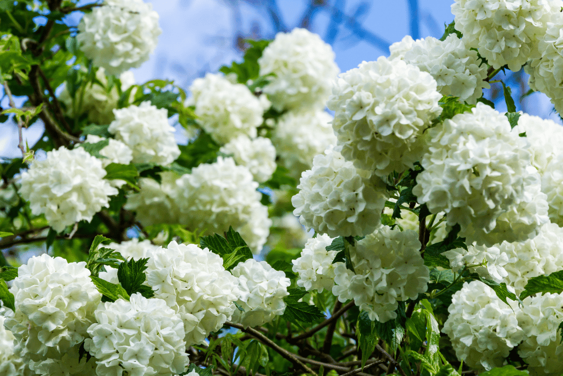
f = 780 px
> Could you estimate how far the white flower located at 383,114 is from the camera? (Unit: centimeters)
48.2 centimeters from the camera.
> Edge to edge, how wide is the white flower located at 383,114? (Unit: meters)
Something like 0.072 meters.
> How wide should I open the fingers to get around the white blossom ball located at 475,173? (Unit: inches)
2.9 inches or so.
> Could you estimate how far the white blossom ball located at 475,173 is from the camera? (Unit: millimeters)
Close to 470 millimeters.
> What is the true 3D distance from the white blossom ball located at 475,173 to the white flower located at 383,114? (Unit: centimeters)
I get 6.6 centimeters.
